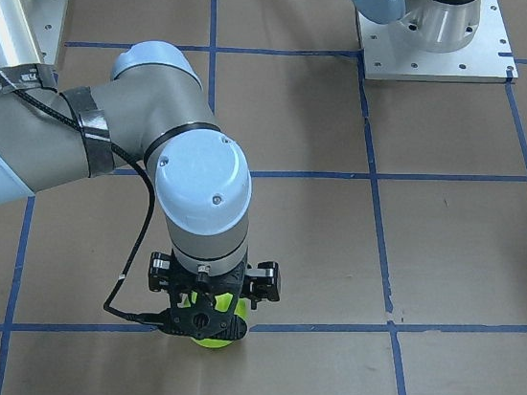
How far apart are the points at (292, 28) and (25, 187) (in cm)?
67.0
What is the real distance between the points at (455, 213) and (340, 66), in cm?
31.5
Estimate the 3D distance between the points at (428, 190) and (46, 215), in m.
0.548
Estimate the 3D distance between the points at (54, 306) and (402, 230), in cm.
48.3
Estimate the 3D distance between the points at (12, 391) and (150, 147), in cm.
40.4
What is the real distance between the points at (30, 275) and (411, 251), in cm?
51.4
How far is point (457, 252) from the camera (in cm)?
92.8
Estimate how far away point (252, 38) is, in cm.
110.6
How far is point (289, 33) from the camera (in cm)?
111.0
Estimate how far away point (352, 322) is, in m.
0.866
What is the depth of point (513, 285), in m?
0.905
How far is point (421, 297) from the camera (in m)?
0.891
